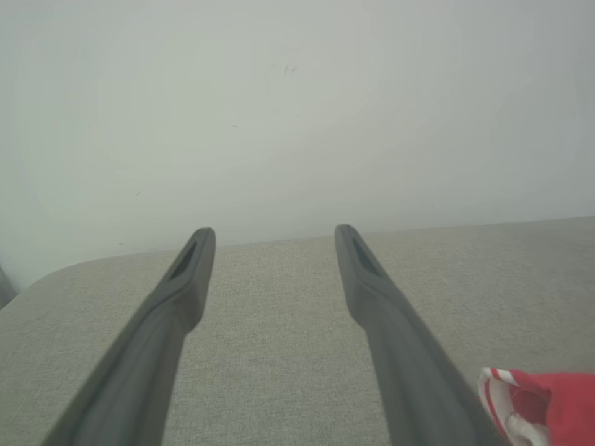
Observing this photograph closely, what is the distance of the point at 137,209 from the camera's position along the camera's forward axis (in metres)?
0.608

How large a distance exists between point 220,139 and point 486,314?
1.594 ft

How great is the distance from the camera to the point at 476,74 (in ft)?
1.828

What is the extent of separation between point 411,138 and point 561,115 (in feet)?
1.072

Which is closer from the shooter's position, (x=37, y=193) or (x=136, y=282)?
(x=136, y=282)

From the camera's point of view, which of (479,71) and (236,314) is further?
(479,71)

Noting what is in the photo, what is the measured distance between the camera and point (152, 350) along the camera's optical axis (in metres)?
0.065

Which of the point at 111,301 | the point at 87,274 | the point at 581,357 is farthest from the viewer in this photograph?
the point at 87,274

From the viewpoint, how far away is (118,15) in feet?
1.486

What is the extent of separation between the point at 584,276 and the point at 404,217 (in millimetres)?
352

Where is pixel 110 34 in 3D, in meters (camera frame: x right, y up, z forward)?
(-0.304, 0.305, 0.464)

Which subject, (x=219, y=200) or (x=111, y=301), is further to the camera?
(x=219, y=200)

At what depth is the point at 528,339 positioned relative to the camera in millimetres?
276

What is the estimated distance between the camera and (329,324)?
304mm

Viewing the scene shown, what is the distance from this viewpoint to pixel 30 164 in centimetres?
54.3

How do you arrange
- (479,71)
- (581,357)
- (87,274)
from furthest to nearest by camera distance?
(479,71)
(87,274)
(581,357)

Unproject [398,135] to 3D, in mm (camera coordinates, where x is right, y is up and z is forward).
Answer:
(197, 172, 593)

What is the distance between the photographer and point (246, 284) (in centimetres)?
37.2

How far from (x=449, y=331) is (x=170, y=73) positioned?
1.795ft

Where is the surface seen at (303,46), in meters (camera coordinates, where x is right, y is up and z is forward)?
(0.010, 0.301, 0.504)

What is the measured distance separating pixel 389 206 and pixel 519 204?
0.315 m

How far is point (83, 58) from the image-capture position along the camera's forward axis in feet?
1.557

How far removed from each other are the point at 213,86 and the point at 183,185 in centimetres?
19.8
